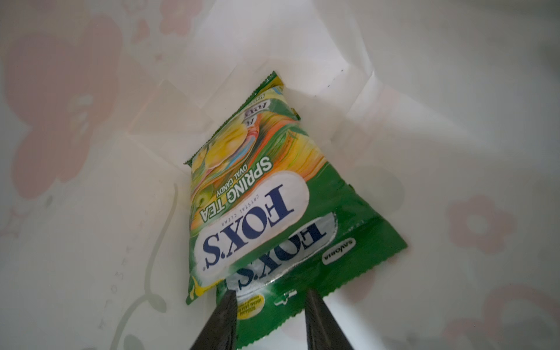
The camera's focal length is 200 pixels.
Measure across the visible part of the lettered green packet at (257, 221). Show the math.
Real size ~ 12.8 cm
Endpoints: (190, 273), (331, 165)
Size in the image = sqrt((331 - 190)**2 + (273 - 165)**2) = 178 px
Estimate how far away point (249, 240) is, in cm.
14.0
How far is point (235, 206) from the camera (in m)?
0.15
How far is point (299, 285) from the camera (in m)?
0.13
